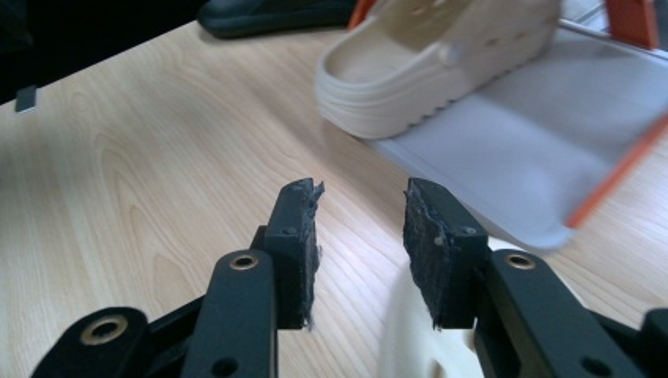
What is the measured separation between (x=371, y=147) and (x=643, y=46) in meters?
0.271

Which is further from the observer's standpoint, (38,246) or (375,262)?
(38,246)

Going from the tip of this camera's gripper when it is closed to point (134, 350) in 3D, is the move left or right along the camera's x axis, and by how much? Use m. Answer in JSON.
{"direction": "left", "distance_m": 0.038}

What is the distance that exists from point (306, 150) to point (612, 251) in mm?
228

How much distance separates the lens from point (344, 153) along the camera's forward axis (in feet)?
0.956

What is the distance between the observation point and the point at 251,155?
0.302 m

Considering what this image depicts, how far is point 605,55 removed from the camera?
315 millimetres

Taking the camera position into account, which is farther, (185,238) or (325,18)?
(325,18)

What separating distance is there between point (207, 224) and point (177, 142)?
10.6 centimetres

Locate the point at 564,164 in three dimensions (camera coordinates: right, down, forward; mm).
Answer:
(168, -18, 247)

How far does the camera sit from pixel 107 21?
0.445 m

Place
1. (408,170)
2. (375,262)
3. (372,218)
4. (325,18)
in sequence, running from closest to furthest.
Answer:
(375,262), (372,218), (408,170), (325,18)

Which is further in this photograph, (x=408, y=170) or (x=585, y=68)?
(x=585, y=68)

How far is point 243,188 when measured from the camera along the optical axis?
0.281 metres

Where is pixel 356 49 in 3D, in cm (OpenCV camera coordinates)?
(2.0, -11.5, 28.3)

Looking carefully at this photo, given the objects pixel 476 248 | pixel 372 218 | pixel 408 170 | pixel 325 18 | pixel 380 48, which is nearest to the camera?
pixel 476 248

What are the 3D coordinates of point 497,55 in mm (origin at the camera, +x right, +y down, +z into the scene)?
(140, -113, 290)

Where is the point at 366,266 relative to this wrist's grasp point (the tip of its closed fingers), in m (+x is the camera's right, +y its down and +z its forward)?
(0.013, 0.045, 0.115)

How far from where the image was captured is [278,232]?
0.071 meters

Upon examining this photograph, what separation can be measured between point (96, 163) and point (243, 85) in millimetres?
159

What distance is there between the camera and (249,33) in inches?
16.61

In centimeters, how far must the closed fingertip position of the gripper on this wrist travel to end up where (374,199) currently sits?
14.9

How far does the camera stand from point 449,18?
0.303m

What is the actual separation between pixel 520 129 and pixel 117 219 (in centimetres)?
33.3

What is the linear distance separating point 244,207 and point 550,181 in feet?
0.737

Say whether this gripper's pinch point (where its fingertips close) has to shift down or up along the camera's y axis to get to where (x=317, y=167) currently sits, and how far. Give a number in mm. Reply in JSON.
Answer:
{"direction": "up", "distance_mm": 24}

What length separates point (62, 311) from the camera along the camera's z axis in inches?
9.20
